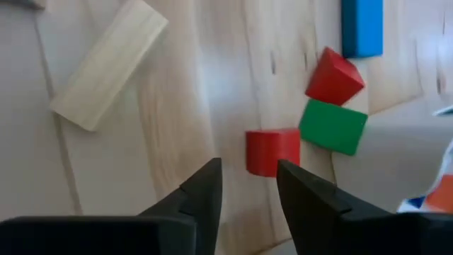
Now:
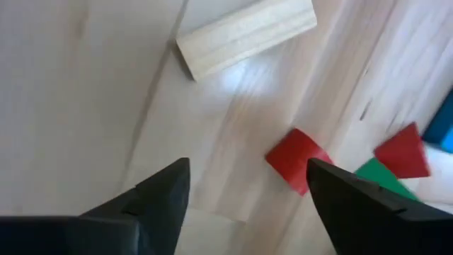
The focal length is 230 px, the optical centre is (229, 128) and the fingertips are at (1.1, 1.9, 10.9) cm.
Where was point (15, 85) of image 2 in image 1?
out of view
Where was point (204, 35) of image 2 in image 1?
[70, 89]
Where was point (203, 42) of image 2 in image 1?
[74, 94]
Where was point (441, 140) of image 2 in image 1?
[356, 50]
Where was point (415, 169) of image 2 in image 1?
[349, 89]
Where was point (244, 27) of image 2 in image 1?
[103, 62]
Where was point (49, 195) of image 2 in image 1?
out of view
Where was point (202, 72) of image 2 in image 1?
[92, 119]
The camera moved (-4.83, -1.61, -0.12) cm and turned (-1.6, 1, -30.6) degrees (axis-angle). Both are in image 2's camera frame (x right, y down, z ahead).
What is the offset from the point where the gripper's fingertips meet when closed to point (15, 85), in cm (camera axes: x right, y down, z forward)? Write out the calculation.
Match in image 1: out of view, so can't triangulate
Depth by eye ≈ 11.7 cm
Right of the camera = (x − centre x) × depth / focal length = (15 − 229) × 11.7 / 230 = -10.9 cm
Down from the camera = (y − centre y) × depth / focal length = (85 − 128) × 11.7 / 230 = -2.2 cm
Offset = (right, down, depth) − fingertips = (-10.9, -2.2, 11.7) − (1.1, 1.9, 10.9) = (-12.0, -4.1, 0.8) cm
Between the fingers? no
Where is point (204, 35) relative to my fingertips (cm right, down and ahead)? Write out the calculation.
Match in image 1: (70, 89)
Lens distortion: small
Corrected for the turn = (70, 89) rotated by (1.6, -1, 30.6) degrees = (107, 4)
Shift in x = 107 − 204 = -97 px
Pixels from centre = 107 − 229 = -122 px
Depth = (focal length × move right − pixels from centre × move ahead) / shift = (230 × (-4.83) − (-122) × (-0.12)) / (-97) = (-1110.9 − 14.64) / (-97) = -1125.54 / (-97) = 11.6 cm
Right of the camera = (x − centre x) × depth / focal length = (204 − 229) × 11.6 / 230 = -1.3 cm
Down from the camera = (y − centre y) × depth / focal length = (35 − 128) × 11.6 / 230 = -4.7 cm
Offset = (right, down, depth) − fingertips = (-1.3, -4.7, 11.6) − (1.1, 1.9, 10.9) = (-2.4, -6.6, 0.7) cm
Between the fingers? no
